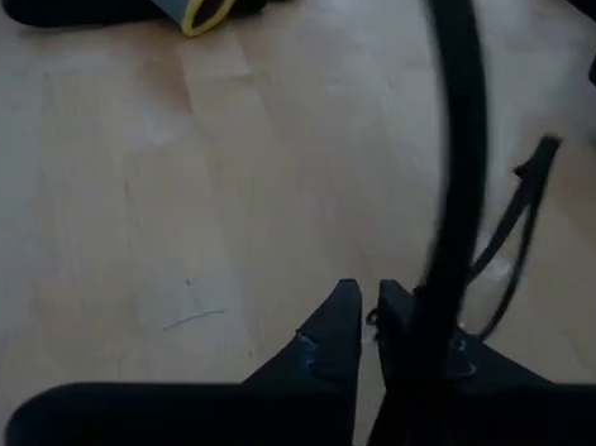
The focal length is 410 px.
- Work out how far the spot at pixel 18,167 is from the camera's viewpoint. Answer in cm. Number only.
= 23.0
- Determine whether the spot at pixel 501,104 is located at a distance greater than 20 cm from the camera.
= yes
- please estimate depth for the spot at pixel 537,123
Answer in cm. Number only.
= 25.2
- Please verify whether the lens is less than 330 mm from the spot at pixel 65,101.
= yes
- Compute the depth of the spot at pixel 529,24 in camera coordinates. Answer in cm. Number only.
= 32.2
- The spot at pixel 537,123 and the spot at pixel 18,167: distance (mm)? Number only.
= 305
